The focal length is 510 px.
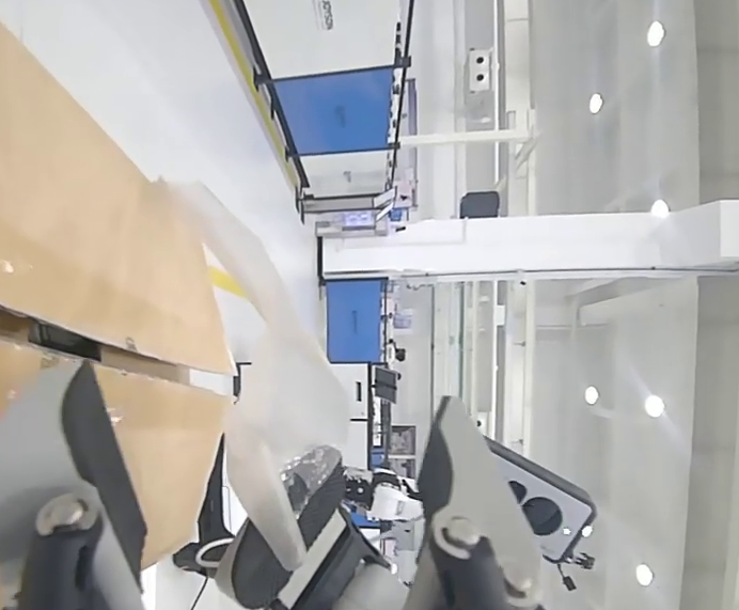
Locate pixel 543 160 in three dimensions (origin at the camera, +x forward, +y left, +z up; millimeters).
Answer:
(7405, -2166, 1796)

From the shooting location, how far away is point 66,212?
199mm

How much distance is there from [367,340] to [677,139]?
4.25 metres

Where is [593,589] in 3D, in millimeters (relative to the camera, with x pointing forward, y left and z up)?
(7077, -3157, -3949)

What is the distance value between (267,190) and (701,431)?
5.88 meters

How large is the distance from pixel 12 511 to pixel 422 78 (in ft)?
23.51

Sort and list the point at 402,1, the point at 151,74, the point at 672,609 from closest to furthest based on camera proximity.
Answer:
the point at 151,74 → the point at 402,1 → the point at 672,609

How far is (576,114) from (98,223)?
26.399ft

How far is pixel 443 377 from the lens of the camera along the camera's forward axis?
7965 mm

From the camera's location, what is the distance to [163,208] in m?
0.34

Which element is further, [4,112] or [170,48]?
[170,48]

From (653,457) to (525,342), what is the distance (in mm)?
2201

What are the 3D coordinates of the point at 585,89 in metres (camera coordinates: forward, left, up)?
(7.490, -2.681, 2.687)

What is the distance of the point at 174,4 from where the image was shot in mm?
2377

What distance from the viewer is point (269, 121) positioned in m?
4.28

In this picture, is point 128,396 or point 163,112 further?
point 163,112

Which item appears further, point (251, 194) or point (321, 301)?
point (321, 301)

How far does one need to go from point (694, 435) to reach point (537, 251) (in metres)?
2.94

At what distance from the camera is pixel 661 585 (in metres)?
6.41

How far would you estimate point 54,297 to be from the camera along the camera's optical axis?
0.566 feet

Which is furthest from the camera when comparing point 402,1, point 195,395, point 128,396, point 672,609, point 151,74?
point 672,609

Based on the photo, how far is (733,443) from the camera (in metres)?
6.20

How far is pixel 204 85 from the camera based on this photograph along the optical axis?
277.4 centimetres
